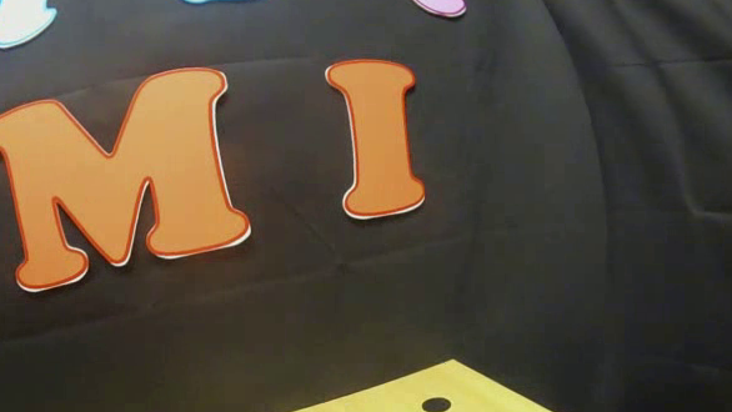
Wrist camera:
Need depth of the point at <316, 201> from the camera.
approximately 62.9 cm
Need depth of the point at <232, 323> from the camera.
approximately 57.6 cm
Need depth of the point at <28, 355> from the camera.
approximately 41.0 cm
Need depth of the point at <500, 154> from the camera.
approximately 82.4 cm
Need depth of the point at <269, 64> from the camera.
approximately 58.2 cm
